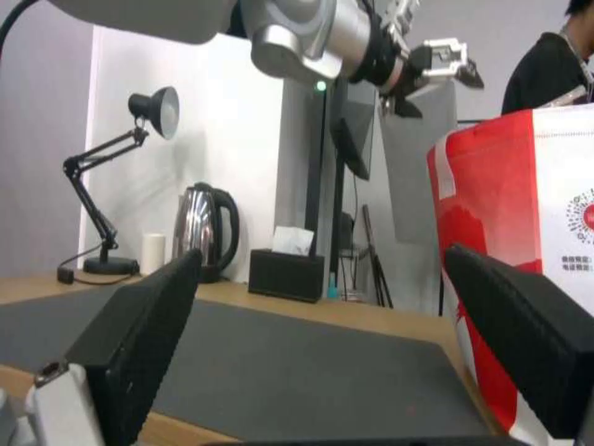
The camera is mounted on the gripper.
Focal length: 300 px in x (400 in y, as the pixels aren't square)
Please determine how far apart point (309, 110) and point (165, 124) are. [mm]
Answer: 546 millimetres.
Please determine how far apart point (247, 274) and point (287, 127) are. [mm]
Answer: 389 millimetres.
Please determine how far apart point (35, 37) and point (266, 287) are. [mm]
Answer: 1015 millimetres.
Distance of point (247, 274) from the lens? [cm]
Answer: 99 centimetres.
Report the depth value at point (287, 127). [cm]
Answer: 101 centimetres.
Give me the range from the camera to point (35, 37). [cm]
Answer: 101 centimetres.
